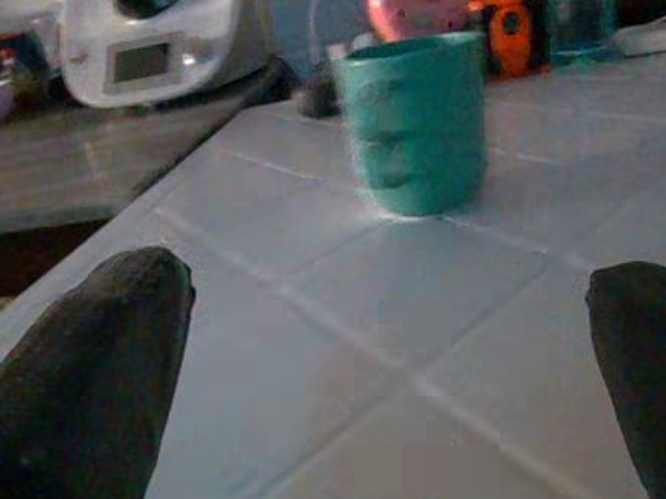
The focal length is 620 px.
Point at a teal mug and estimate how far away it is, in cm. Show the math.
Pixel: (412, 100)
Edge pixels: (351, 137), (483, 117)
Size in pixels = sqrt((483 - 351)**2 + (137 - 117)**2) = 134 px
Real size ~ 7.3 cm
Distance from the camera = focal length * real size / size in pixels = 620 * 7.3 / 134 = 33.8 cm
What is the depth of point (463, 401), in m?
0.212
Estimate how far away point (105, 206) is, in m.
0.540
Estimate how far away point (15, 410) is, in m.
0.061
